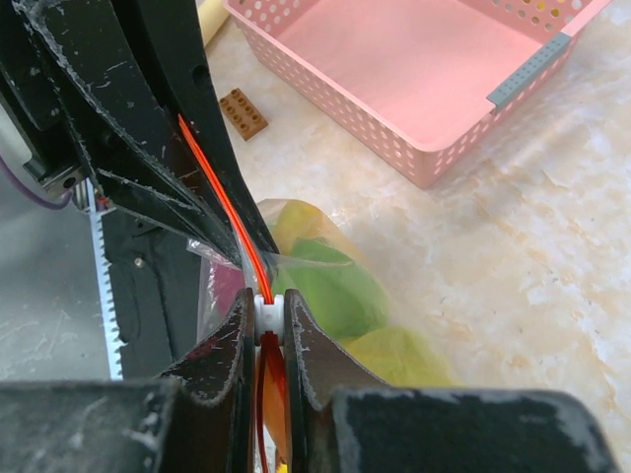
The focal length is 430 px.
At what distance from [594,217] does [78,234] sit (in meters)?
0.506

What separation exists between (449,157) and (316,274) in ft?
0.718

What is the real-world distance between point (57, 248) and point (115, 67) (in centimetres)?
41.6

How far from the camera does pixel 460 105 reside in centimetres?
42.5

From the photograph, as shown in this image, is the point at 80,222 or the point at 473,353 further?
the point at 80,222

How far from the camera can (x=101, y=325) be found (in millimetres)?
413

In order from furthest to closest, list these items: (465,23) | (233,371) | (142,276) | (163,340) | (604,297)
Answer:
(465,23)
(142,276)
(163,340)
(604,297)
(233,371)

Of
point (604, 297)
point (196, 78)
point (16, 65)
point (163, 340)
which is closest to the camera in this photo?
point (16, 65)

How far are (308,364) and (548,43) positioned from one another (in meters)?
0.353

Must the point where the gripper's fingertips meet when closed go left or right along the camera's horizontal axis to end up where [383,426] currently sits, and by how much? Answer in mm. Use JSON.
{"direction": "right", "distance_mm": 20}

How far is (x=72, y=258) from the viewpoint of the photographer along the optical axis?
1.481 feet

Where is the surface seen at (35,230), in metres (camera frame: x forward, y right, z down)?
(0.478, -0.330, -0.008)

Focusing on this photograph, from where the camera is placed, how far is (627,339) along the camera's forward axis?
1.075 feet

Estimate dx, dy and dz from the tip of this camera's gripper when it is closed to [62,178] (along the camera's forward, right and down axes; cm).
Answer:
(2.2, -9.1, -4.6)

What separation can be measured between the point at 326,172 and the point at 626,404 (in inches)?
11.85

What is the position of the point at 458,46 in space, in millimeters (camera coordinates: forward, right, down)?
(451, 147, -196)

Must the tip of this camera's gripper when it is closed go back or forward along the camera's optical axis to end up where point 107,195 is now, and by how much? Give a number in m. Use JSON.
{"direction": "forward", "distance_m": 0.033}

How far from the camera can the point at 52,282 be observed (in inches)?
17.50

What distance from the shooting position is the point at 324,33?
0.495 m

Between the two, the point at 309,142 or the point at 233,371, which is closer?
the point at 233,371

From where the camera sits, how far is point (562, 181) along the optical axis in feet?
1.247

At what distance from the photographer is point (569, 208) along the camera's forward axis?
0.371 metres

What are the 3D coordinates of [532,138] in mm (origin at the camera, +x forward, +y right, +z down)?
(400, 196, -89)

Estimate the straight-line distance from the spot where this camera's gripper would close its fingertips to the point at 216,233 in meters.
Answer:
0.042

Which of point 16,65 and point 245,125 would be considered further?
point 245,125

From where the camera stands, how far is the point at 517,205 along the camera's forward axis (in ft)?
1.248

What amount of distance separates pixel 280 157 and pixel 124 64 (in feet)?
1.076
